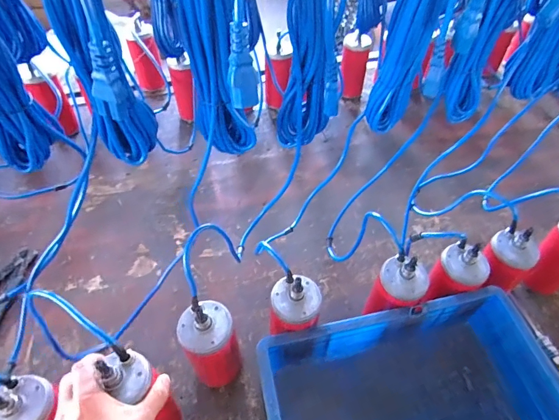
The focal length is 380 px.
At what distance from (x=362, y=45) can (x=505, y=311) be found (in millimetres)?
761

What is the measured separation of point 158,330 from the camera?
70.0cm

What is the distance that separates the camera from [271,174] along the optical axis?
3.082 ft

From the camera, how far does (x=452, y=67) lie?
0.538 m

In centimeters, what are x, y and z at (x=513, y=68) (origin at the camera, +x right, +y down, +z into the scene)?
(38.0, -22.9, 59.3)

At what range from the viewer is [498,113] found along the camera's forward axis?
1225 mm

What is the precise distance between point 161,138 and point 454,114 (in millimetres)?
706

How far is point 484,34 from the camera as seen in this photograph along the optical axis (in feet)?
1.592

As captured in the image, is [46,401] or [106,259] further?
[106,259]

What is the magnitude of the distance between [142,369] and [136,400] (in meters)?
0.033

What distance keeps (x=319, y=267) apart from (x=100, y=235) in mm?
461

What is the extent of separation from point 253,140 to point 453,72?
31.0 centimetres

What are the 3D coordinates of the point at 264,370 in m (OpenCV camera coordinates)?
(-0.019, 0.217, 0.515)

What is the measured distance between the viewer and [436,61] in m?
0.421

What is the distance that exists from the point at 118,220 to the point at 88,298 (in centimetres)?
17.7

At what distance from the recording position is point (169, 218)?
0.848 metres

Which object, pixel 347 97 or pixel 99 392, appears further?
pixel 347 97

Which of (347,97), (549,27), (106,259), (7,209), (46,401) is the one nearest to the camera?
(46,401)

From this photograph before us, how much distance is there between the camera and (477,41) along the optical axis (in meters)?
0.499

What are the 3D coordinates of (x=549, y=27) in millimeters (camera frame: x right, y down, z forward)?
(392, -265, 528)

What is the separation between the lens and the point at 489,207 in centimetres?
78.2

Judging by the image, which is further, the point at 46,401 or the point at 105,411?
the point at 46,401

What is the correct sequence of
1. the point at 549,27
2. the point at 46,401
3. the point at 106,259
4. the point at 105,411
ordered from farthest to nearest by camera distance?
1. the point at 106,259
2. the point at 549,27
3. the point at 46,401
4. the point at 105,411
